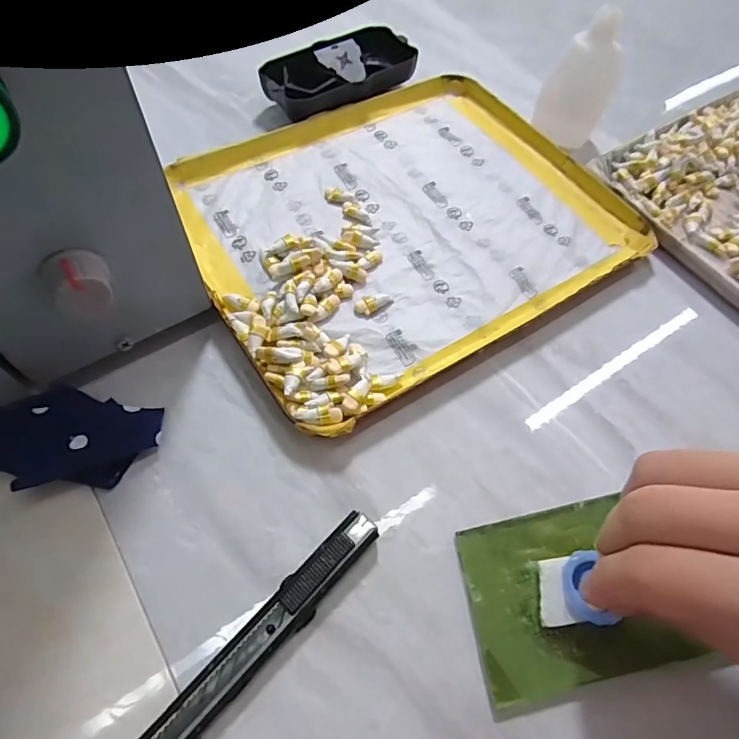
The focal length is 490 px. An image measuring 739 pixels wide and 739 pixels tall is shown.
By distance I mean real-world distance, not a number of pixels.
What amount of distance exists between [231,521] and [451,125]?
298 mm

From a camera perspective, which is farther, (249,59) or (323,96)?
(249,59)

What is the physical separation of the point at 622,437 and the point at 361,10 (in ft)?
1.358

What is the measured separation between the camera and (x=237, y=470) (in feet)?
0.736

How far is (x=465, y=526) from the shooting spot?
21.8cm

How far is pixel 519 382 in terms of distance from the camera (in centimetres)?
25.6

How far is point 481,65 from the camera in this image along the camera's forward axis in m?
0.397

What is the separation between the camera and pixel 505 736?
0.181 meters

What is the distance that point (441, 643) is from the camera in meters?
0.196

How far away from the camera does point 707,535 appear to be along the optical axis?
14.1 cm

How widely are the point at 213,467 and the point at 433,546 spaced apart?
0.105m

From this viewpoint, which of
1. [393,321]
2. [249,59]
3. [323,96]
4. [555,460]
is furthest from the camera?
[249,59]

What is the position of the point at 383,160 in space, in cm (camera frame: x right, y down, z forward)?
(0.9, -13.9, 32.7)

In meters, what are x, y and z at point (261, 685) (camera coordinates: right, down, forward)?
(-0.041, 0.119, 0.185)

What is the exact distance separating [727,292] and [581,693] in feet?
0.744

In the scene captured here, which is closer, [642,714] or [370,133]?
[642,714]

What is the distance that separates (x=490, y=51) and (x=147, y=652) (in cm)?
46.9

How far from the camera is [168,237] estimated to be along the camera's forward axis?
22.0 cm

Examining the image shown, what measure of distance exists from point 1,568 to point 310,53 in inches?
13.74

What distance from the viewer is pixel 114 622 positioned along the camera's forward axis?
193 millimetres

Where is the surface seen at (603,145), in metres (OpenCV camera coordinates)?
(0.169, -0.162, 0.354)

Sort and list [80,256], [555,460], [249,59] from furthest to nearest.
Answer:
[249,59] → [555,460] → [80,256]

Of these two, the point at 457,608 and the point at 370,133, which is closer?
the point at 457,608
